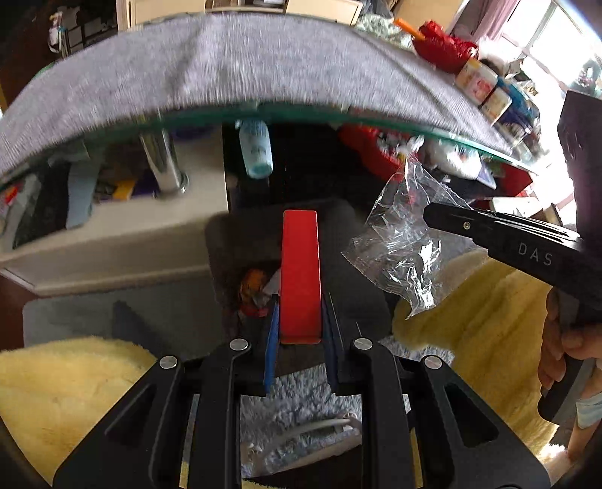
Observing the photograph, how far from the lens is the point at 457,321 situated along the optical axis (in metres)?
0.27

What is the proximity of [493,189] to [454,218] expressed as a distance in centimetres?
58.9

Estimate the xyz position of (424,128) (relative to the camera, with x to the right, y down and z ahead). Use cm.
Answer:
(12.1, -11.3, 18.7)

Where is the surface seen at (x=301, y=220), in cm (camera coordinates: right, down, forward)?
(0.0, -1.3, 13.8)

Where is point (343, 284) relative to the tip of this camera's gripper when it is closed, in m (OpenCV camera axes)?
(0.048, 0.015, 0.132)

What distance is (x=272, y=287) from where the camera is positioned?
24.1cm

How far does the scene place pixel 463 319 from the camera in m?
0.27

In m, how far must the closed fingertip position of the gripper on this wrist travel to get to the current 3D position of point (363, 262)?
0.05

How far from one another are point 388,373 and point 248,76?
0.21m

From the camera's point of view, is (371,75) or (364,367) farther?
(371,75)

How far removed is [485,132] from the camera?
26.1 centimetres

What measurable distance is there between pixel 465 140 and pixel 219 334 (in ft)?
1.67

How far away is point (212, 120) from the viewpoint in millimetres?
132

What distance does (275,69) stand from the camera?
16.4cm

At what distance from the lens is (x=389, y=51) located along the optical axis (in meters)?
0.32

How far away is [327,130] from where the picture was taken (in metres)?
0.40

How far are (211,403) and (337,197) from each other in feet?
1.05

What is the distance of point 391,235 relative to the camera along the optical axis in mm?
155

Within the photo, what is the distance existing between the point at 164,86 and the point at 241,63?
0.244 feet

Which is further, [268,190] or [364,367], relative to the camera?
[268,190]

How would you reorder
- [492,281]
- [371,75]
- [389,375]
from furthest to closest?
[492,281] → [371,75] → [389,375]

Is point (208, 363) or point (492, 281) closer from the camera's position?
point (208, 363)

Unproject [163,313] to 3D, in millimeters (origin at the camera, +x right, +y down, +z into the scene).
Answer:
(-279, 143, 391)

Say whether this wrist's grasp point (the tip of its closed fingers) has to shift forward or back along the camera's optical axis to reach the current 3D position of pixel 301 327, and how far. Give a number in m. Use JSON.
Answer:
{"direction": "back", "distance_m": 0.026}

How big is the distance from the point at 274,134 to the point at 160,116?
273 mm

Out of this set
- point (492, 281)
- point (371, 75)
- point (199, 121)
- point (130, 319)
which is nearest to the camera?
point (199, 121)

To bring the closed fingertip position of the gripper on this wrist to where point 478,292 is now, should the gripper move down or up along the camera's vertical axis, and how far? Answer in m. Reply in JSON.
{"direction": "down", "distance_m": 0.036}
